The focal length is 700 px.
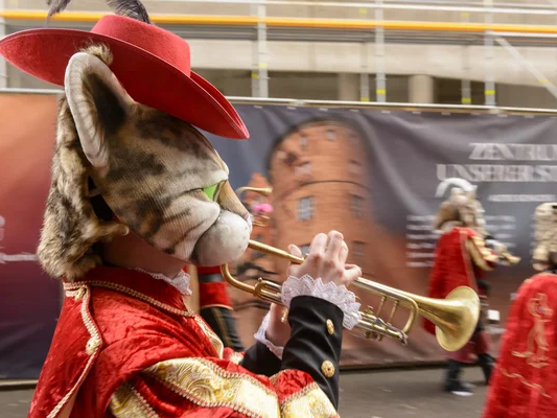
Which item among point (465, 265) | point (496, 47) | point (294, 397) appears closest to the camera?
point (294, 397)

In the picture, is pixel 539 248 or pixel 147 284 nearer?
pixel 147 284

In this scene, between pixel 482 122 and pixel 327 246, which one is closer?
pixel 327 246

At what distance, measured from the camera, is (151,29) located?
5.06 feet

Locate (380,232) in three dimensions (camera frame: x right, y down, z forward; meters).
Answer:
(0.90, 0.21, 6.14)

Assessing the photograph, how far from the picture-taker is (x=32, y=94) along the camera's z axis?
17.7 ft

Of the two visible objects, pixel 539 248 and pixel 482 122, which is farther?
pixel 482 122

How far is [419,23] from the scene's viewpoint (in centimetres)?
676

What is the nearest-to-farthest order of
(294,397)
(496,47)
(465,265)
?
(294,397) → (465,265) → (496,47)

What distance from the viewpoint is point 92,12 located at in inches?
187

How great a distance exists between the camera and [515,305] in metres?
3.24

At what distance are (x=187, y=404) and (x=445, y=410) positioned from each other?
174 inches

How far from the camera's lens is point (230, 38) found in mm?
6190

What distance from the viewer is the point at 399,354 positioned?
6284 mm

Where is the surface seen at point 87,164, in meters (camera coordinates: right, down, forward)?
(-0.39, -0.09, 1.43)

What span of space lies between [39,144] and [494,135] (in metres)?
4.04

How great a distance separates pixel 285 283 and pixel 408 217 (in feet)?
15.6

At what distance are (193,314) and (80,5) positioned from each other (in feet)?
12.1

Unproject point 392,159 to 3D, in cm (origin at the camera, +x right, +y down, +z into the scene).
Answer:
(102, -44, 624)

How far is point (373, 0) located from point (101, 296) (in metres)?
5.81

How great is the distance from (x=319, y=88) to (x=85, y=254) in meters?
5.04

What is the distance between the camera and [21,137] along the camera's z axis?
5.41 meters

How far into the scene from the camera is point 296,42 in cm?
635
